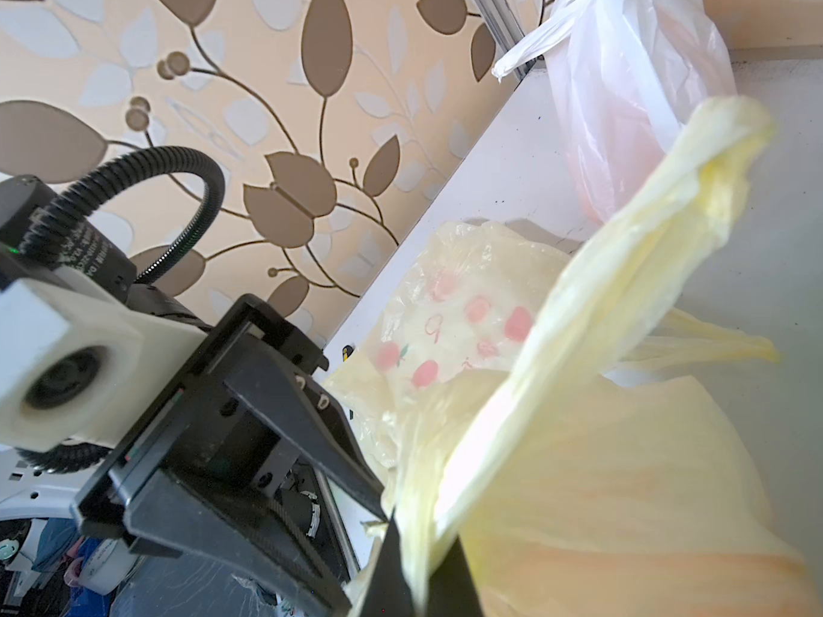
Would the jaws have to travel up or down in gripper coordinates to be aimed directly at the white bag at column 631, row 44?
up
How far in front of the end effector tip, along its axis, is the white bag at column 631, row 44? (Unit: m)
0.317 metres
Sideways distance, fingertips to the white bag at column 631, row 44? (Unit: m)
0.173 metres to the right
